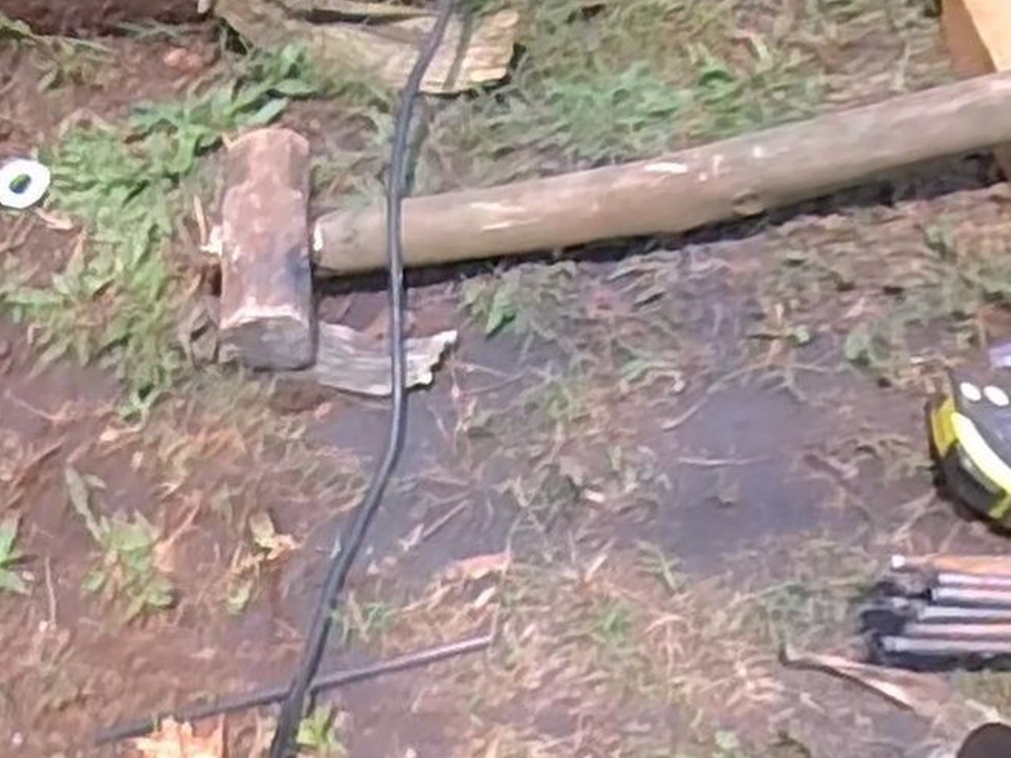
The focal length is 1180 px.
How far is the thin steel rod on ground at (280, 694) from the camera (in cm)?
54.4
